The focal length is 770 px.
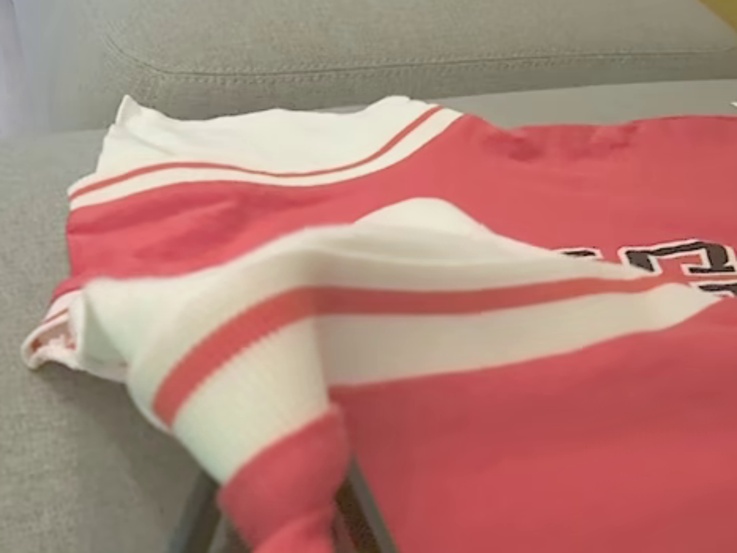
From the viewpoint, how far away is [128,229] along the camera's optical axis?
230 millimetres

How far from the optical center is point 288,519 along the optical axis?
81 millimetres

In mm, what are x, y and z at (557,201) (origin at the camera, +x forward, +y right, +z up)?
(276, 63, 24)

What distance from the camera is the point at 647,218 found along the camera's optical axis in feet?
0.889

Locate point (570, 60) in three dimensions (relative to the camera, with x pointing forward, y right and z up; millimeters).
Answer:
(619, 147, 157)

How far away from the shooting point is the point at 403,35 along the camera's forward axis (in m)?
0.576

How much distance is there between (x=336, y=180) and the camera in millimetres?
272

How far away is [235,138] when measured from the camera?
11.59 inches

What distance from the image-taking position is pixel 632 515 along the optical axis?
0.143 m

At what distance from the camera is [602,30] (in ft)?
2.109

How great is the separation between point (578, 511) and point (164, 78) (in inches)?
17.51

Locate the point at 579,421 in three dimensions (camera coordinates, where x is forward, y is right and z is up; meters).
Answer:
(0.155, 0.042, -0.029)

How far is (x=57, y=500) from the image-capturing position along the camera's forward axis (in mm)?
160

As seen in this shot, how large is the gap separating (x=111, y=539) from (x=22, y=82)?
1289 millimetres

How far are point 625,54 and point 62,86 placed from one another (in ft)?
1.426
